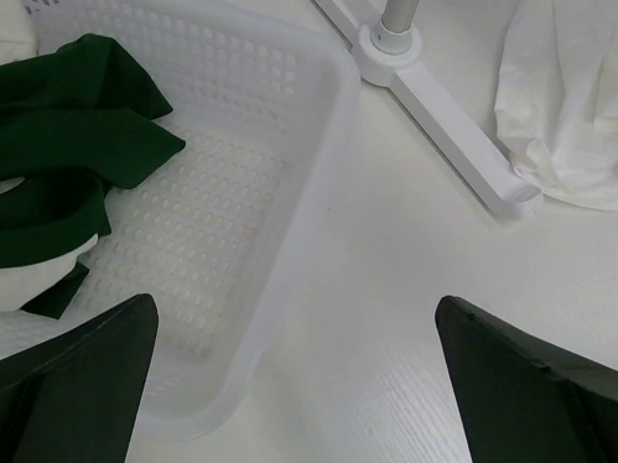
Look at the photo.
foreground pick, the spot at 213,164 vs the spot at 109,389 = the spot at 109,389
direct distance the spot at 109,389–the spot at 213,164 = 0.305 metres
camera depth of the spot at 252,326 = 0.255 metres
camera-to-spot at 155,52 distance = 0.370 metres
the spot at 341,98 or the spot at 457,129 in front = the spot at 341,98
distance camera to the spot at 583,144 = 0.404 metres
